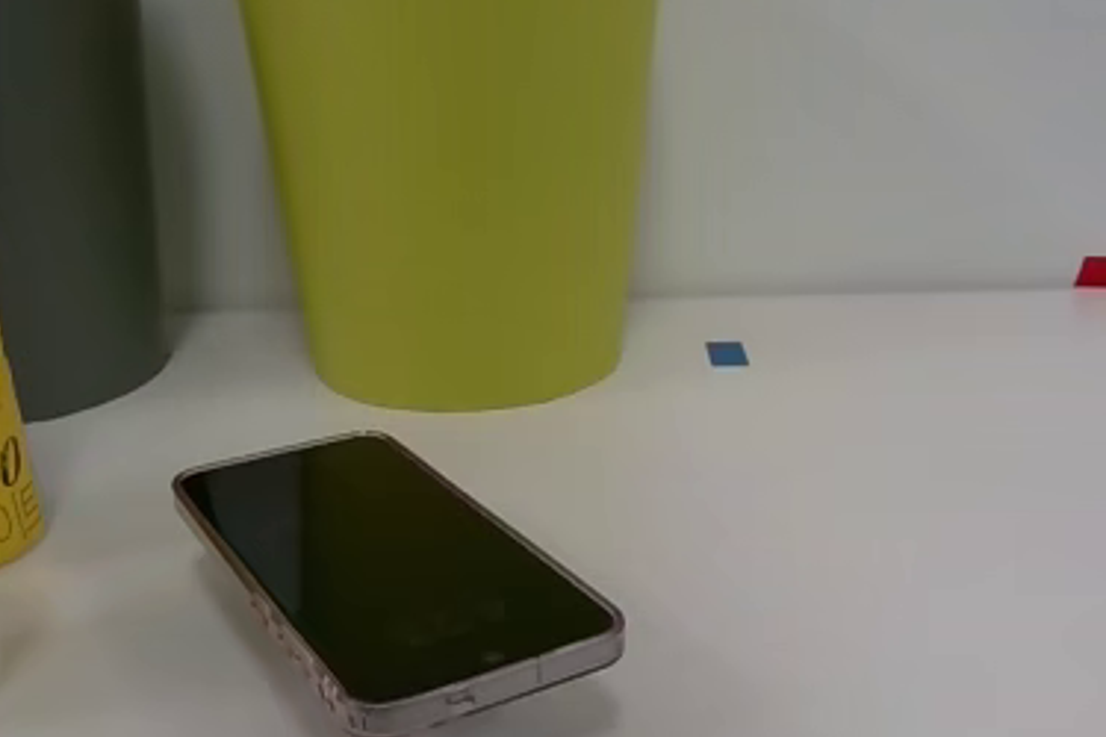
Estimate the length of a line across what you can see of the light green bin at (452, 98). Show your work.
Actual size ≈ 16.8 cm
Edges: (266, 125), (644, 125)
Size in pixels = 644 - 266 = 378 px
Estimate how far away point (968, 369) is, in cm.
56.8
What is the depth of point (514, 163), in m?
0.48
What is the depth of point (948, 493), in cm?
45.0
